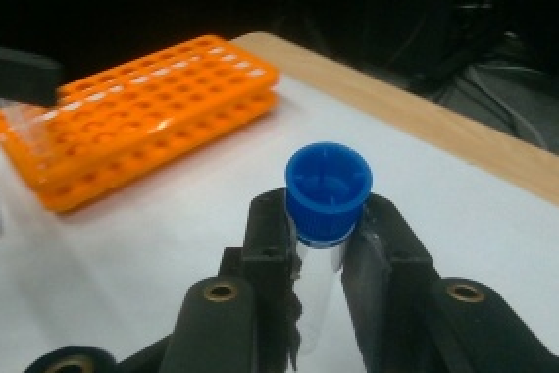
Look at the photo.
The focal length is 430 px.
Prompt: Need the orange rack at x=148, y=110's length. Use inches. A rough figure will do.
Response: 9 in

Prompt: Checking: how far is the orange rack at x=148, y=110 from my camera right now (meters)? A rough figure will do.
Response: 0.37 m

